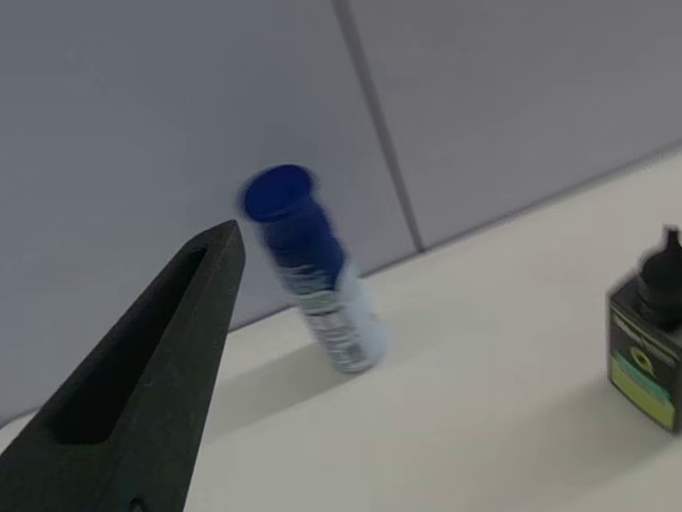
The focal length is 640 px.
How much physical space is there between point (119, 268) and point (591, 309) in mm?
367

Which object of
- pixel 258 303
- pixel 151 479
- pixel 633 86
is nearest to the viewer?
pixel 151 479

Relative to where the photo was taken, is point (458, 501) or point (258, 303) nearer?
point (458, 501)

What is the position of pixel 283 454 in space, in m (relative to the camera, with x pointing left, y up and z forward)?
(0.041, -0.149, 0.491)

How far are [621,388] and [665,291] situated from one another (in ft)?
0.418

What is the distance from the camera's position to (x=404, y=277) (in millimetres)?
574

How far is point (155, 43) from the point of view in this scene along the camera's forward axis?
41.1 centimetres

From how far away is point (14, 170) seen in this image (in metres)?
0.446

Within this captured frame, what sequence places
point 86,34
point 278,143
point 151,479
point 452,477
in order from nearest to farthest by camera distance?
point 151,479, point 86,34, point 452,477, point 278,143

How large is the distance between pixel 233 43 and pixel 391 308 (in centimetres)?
25.1

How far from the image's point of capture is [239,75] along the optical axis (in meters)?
0.433

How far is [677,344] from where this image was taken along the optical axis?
0.333 meters

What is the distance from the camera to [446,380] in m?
0.485

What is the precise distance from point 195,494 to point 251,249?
0.639ft

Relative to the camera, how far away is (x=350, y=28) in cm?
42.8

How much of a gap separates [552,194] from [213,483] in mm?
377

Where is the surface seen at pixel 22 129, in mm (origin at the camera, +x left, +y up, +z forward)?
(193, 78, 430)

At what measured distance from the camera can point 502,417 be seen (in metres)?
0.449

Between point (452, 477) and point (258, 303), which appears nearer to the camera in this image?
point (452, 477)

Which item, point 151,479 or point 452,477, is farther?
point 452,477

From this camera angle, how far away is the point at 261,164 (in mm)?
482

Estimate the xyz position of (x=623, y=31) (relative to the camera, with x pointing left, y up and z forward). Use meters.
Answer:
(-0.219, 0.176, 0.471)

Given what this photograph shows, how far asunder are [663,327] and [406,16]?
0.857ft
